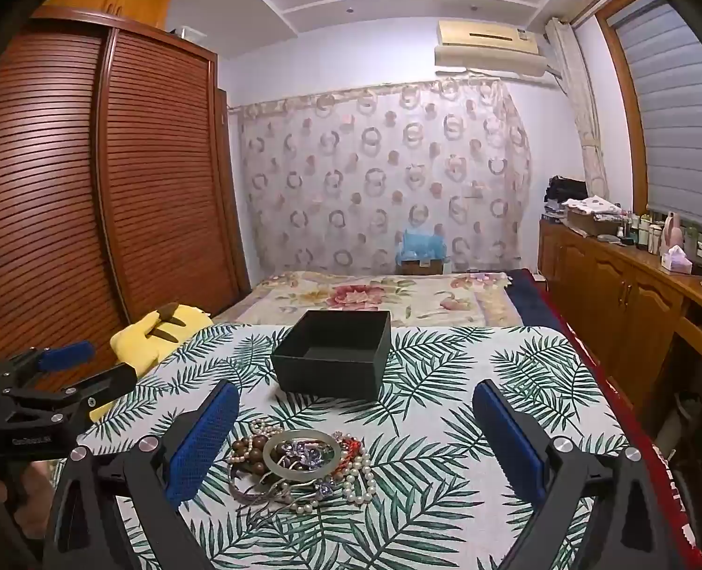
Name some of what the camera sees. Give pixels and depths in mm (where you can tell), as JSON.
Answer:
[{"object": "pale jade-coloured bangle", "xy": [302, 453]}, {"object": "louvred wooden wardrobe", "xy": [100, 175]}, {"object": "low wooden cabinet", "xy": [615, 292]}, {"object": "pearl strand", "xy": [360, 484]}, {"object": "floral cover", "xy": [381, 296], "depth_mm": 1342}]

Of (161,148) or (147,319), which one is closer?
(147,319)

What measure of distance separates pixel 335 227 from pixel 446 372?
2027mm

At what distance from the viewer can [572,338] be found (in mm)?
793

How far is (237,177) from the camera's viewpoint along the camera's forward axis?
2.236 meters

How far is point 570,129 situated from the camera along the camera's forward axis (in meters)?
1.573

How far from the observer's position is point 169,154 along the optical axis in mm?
962

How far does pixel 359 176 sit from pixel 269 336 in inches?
74.11

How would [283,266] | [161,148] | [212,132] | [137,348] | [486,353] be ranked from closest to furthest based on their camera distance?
[486,353] → [137,348] → [161,148] → [212,132] → [283,266]

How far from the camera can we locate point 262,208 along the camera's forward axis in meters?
2.327

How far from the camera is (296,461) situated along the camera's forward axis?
21.4cm

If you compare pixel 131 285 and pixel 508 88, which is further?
pixel 508 88

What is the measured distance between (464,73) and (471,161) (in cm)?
75.7

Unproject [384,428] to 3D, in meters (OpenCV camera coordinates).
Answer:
(0.034, 0.149, 0.273)

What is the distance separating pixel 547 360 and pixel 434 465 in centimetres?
23.2

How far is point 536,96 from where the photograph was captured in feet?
5.121

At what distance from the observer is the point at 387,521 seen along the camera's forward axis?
0.562 ft

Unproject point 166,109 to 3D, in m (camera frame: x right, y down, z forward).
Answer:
(-0.791, -0.768, 0.882)
